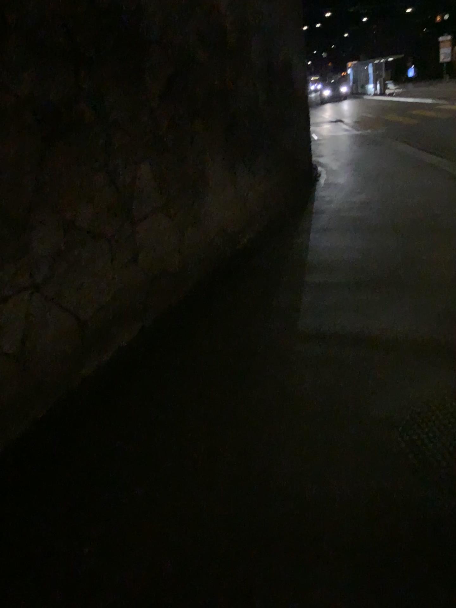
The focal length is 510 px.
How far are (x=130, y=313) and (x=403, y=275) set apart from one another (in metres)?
2.11

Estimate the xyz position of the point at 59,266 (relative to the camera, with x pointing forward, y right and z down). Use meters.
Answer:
(2.73, -0.91, -0.17)

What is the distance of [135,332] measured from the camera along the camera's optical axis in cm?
344

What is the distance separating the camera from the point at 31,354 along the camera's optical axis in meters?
2.55

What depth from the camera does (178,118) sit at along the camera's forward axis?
3.90 m

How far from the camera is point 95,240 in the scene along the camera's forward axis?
9.87 feet

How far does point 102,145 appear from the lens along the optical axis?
3023mm

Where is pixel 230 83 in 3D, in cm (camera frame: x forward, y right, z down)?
(466, 3, -198)

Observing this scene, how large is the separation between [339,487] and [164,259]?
224 centimetres

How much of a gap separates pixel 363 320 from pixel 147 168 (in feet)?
5.84

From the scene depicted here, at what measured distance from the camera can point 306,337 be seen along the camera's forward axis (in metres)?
3.16

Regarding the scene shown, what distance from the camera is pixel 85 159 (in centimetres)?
289

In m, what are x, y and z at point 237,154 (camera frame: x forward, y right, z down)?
(4.93, 0.10, -1.39)

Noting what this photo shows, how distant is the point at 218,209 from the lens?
461 cm

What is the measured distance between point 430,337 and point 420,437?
96 centimetres

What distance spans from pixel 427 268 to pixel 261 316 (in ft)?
4.88

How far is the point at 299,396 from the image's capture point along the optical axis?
8.39 feet

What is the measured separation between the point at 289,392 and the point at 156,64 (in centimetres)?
246
